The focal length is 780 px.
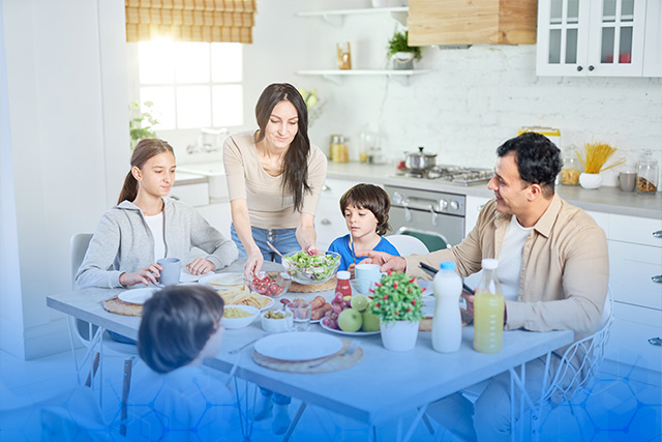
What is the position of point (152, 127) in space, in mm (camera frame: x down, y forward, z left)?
(-590, 4969, 1131)

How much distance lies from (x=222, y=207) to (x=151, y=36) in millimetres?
1113

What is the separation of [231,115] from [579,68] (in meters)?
2.39

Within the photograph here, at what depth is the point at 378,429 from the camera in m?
2.64

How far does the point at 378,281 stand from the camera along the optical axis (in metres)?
2.41

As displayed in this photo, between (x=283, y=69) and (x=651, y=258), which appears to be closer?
(x=651, y=258)

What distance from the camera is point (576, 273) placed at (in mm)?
2137

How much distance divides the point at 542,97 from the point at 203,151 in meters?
2.20

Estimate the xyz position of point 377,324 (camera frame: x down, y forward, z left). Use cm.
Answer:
(27, 205, -12)

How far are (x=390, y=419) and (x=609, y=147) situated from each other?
2982mm

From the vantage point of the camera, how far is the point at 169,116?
5.07 metres

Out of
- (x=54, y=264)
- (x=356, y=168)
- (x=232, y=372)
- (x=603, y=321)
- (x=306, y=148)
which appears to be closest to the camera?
(x=232, y=372)

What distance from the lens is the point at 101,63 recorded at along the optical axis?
154 inches

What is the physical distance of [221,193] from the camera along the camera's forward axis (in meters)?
4.68

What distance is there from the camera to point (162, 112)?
5.04 m

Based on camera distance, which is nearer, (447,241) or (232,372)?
(232,372)

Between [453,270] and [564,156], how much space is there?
277cm

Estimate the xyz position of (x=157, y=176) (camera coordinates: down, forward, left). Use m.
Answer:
(-0.16, 2.81, 0.62)

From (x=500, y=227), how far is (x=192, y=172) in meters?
2.68

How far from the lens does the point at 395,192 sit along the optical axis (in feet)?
15.0

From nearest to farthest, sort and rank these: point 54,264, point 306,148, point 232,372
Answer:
point 232,372 → point 306,148 → point 54,264

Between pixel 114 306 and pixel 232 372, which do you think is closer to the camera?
pixel 232 372

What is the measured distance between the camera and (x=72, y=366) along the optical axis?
12.5 ft
